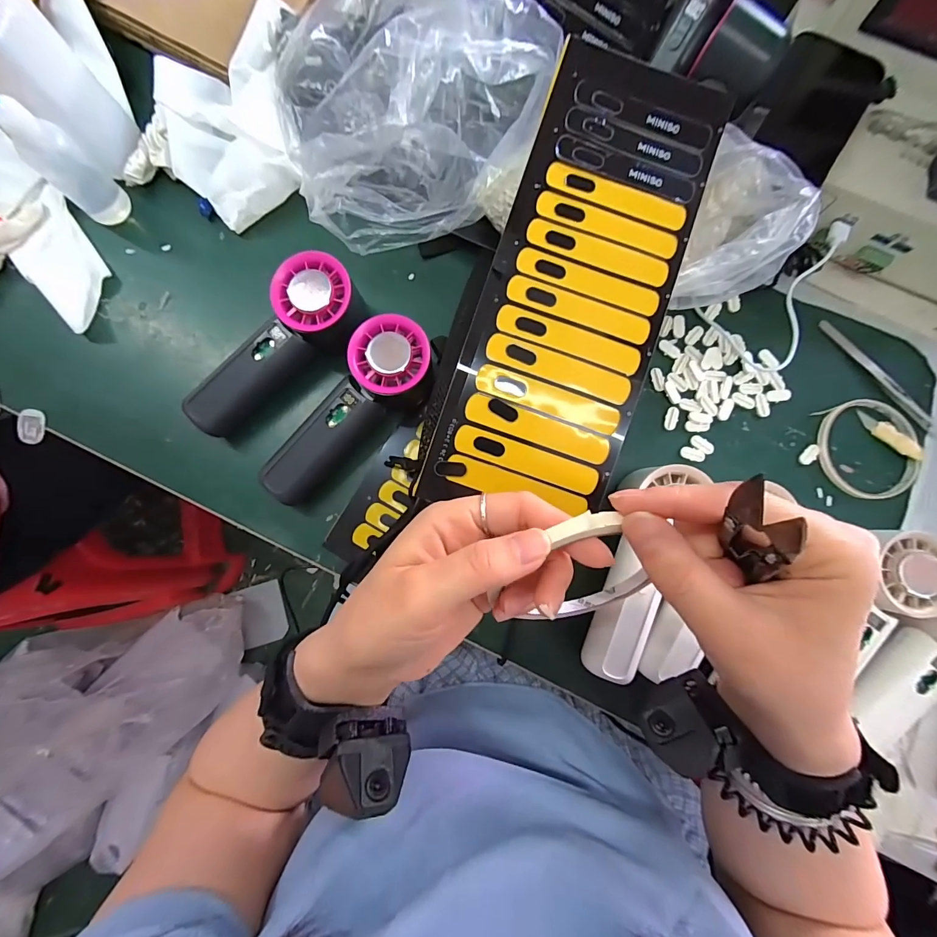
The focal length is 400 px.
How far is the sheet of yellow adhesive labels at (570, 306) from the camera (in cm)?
25.3
